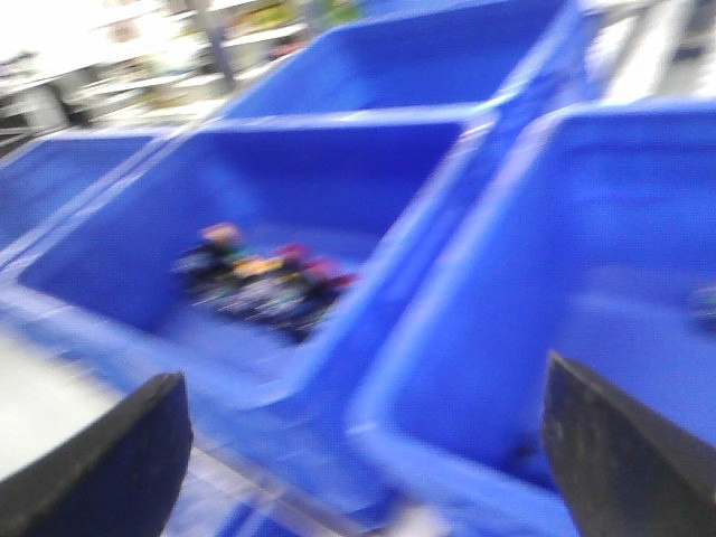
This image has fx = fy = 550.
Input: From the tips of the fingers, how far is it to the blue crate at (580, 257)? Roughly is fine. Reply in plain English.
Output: About 411 mm.
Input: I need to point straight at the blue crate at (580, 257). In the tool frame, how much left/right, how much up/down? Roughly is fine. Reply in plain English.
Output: Shift 189 mm right and 99 mm down.
